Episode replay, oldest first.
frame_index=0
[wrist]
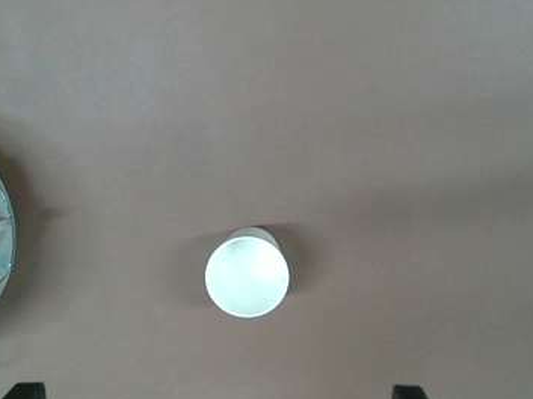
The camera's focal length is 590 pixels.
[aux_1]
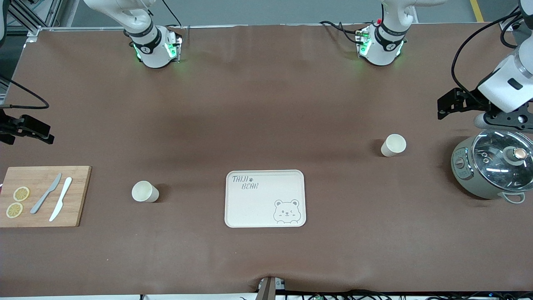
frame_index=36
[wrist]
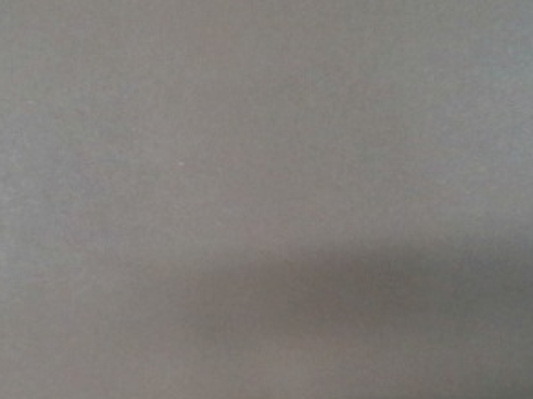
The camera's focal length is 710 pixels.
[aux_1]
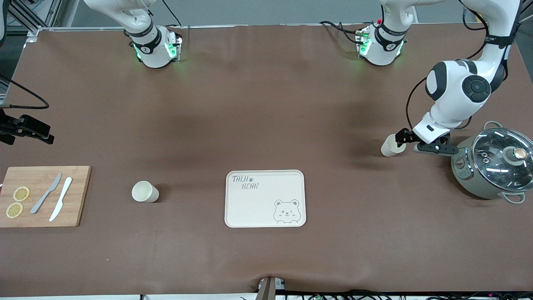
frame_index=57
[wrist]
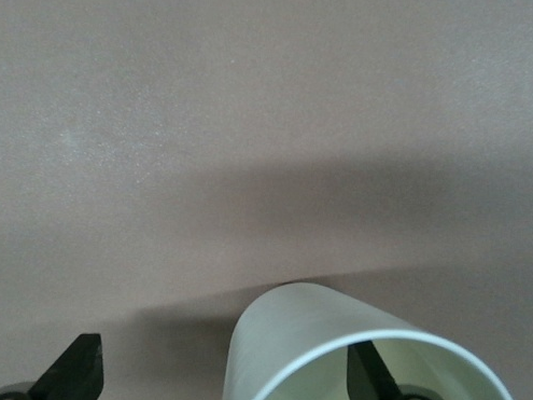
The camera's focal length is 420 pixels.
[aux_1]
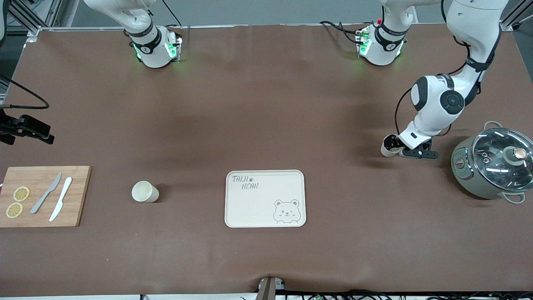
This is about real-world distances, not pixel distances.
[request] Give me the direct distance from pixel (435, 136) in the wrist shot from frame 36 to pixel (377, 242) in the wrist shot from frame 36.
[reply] 4.3 cm.
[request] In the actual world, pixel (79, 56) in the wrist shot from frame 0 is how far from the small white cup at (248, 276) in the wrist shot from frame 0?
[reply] 28.1 cm.
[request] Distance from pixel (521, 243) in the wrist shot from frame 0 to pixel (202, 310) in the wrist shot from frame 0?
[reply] 34.2 cm.
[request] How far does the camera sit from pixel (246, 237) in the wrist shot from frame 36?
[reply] 26.3 cm.
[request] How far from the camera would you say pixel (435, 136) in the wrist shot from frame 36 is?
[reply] 27.2 cm.
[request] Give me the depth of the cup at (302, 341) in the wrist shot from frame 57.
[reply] 11.5 cm.
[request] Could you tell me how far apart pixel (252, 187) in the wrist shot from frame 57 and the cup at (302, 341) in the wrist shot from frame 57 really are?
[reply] 7.6 cm.
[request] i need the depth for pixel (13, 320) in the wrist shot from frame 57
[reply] 17.6 cm.
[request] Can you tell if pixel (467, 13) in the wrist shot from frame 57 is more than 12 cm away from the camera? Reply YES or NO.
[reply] YES.
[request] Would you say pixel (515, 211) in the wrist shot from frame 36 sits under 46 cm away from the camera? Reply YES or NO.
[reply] YES.
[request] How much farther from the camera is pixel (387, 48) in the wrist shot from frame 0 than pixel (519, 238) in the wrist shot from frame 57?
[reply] 39.6 cm.
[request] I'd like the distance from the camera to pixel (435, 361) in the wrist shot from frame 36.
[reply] 26.7 cm.
